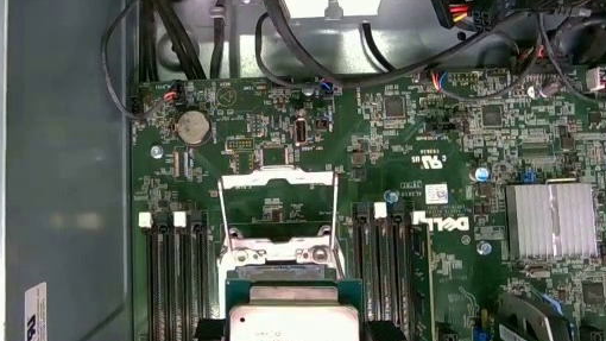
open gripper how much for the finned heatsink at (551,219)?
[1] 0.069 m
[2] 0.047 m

[2]

